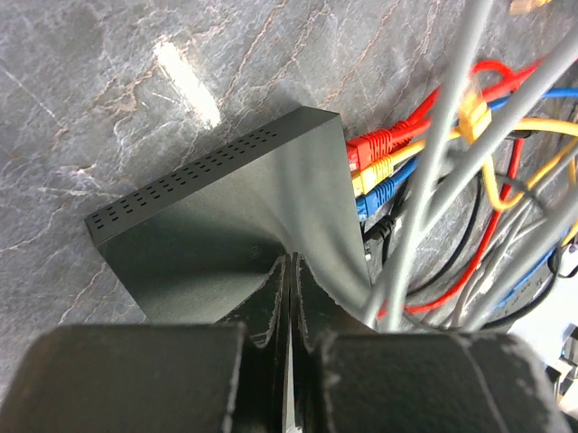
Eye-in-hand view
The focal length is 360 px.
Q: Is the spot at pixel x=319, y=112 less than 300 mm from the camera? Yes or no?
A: Yes.
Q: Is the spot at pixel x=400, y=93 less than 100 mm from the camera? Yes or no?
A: No.
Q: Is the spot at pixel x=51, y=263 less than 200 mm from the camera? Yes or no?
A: Yes.
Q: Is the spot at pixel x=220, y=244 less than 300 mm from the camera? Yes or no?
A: Yes.
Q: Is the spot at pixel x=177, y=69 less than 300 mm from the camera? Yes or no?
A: Yes.
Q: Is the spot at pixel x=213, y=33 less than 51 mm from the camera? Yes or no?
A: No.
